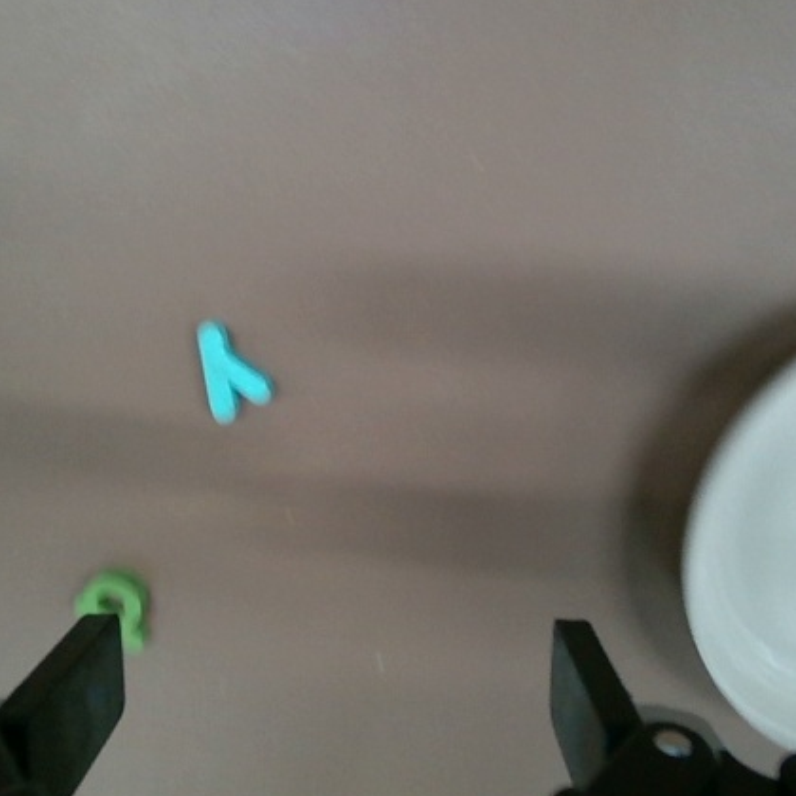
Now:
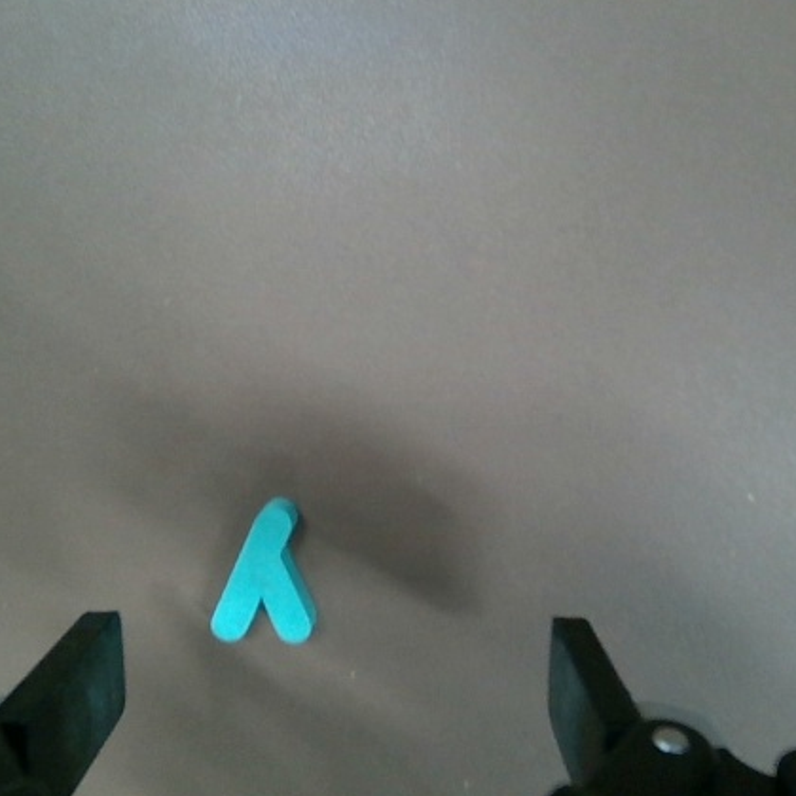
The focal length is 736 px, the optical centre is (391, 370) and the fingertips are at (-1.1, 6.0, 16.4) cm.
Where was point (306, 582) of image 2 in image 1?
[252, 361]
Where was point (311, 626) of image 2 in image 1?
[270, 387]
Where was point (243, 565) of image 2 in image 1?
[207, 367]
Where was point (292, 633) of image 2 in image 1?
[260, 397]
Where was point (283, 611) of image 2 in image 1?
[246, 385]
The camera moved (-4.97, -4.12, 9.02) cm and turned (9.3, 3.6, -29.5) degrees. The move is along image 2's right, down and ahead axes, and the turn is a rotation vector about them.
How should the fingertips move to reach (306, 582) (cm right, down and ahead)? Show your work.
Match in image 1: (252, 361)
Lens distortion: small
With the camera's turn undone = (252, 361) rotated by (-9.3, -3.6, 29.5) degrees = (197, 396)
Parallax in y = 396 - 582 = -186 px
Pixels from centre = 396 - 370 = 26 px
Depth = (focal length * move down - pixels from centre * move ahead) / parallax = (736 * (-4.12) - 26 * 9.02) / (-186) = (-3032.32 - 234.52) / (-186) = -3266.84 / (-186) = 17.6 cm
Right of the camera = (x - centre x) * depth / focal length = (306 - 391) * 17.6 / 736 = -2.0 cm
Down from the camera = (y - centre y) * depth / focal length = (582 - 370) * 17.6 / 736 = 5.1 cm
From the fingertips = (right, down, depth) - fingertips = (-2.0, 5.1, 17.6) - (-1.1, 6.0, 16.4) = (-0.9, -0.9, 1.2) cm
Between the fingers? maybe
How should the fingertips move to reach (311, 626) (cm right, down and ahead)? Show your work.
Match in image 1: (270, 387)
Lens distortion: small
With the camera's turn undone = (270, 387) rotated by (-9.3, -3.6, 29.5) degrees = (199, 428)
Parallax in y = 428 - 626 = -198 px
Pixels from centre = 428 - 370 = 58 px
Depth = (focal length * move down - pixels from centre * move ahead) / parallax = (736 * (-4.12) - 58 * 9.02) / (-198) = (-3032.32 - 523.16) / (-198) = -3555.48 / (-198) = 18.0 cm
Right of the camera = (x - centre x) * depth / focal length = (311 - 391) * 18.0 / 736 = -2.0 cm
Down from the camera = (y - centre y) * depth / focal length = (626 - 370) * 18.0 / 736 = 6.3 cm
From the fingertips = (right, down, depth) - fingertips = (-2.0, 6.3, 18.0) - (-1.1, 6.0, 16.4) = (-0.9, 0.3, 1.6) cm
Between the fingers? maybe
